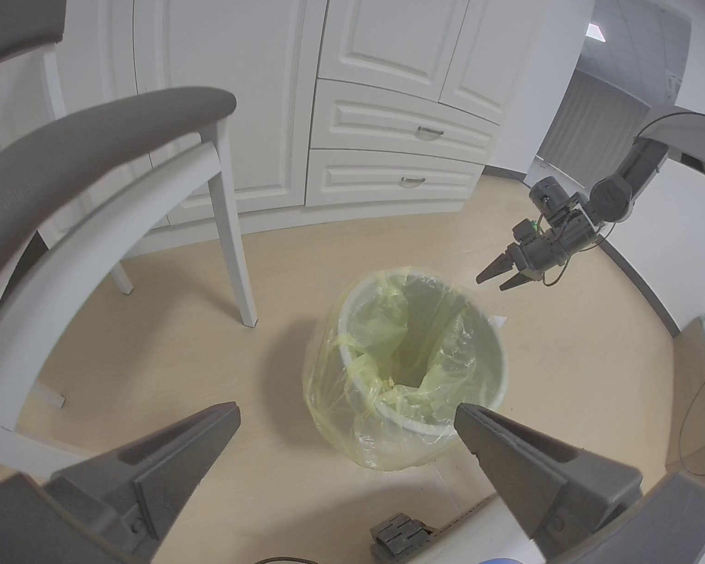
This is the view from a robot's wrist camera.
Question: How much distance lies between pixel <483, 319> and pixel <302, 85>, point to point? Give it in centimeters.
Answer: 61.6 cm.

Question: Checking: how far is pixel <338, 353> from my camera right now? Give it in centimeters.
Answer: 24.6 cm.

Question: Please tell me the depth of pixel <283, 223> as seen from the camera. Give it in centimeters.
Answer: 74.5 cm.

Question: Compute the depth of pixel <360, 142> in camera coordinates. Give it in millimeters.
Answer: 637 mm.

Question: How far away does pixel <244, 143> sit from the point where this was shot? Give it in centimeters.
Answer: 50.6 cm.

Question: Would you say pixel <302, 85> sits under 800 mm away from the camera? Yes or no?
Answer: Yes.

